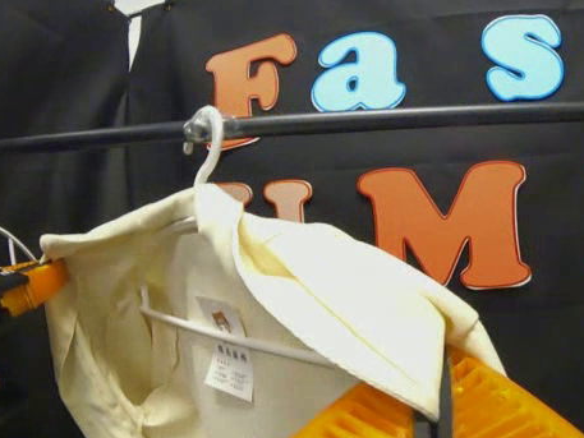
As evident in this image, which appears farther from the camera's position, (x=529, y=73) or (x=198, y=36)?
(x=198, y=36)

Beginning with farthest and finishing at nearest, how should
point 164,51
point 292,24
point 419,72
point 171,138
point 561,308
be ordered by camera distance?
point 164,51
point 292,24
point 419,72
point 561,308
point 171,138

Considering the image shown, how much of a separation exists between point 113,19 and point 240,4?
520mm

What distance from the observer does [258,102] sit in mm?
1100

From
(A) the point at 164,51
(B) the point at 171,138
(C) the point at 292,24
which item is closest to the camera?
(B) the point at 171,138

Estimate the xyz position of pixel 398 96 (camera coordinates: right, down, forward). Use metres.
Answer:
(0.259, -0.349, 0.952)

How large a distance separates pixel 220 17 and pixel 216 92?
32.5cm

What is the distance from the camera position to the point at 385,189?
3.034 feet

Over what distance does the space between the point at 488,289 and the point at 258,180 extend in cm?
64.7

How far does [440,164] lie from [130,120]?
102.9 centimetres

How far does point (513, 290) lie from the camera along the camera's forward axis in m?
0.810

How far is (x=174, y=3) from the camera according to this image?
1306 mm

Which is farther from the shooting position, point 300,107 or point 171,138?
point 300,107

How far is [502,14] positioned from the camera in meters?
0.845

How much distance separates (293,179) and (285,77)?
0.332m

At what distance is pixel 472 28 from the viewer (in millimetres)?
877

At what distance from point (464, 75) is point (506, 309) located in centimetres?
66.0

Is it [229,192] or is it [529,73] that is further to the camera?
[229,192]

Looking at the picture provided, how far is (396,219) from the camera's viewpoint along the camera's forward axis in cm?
91.1

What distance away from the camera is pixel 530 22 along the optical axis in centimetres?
80.7

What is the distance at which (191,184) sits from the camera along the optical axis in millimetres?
1215

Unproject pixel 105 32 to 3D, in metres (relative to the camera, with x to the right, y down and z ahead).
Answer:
(-0.733, -0.683, 1.221)

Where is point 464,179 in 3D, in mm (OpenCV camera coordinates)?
(385, -97, 850)
